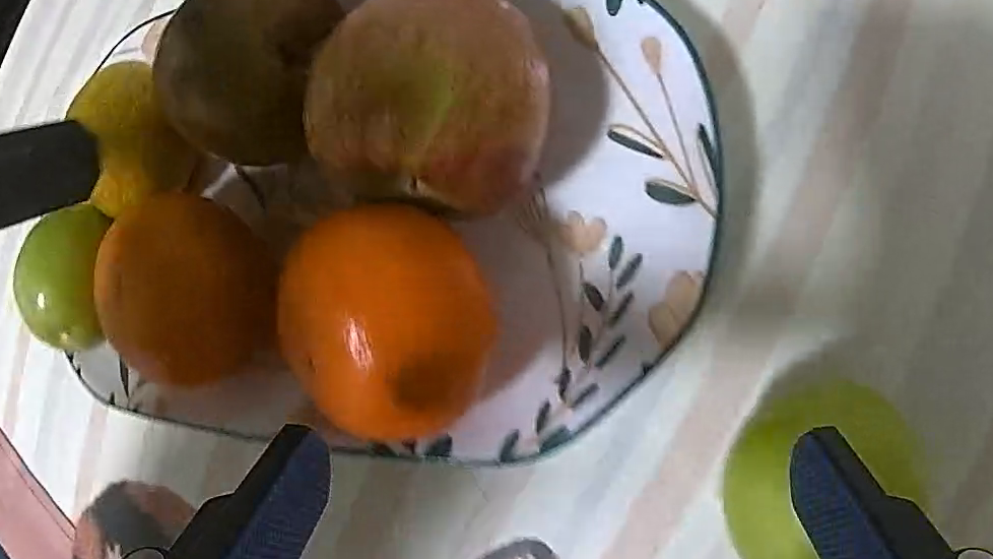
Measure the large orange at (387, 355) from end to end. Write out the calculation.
Actual size ≈ 5.9 cm
Edge pixels: (387, 204), (387, 439)
Size in the image = 439 − 204 = 235 px
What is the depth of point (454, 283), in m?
0.144
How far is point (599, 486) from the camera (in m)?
0.187
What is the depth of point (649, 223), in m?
0.176
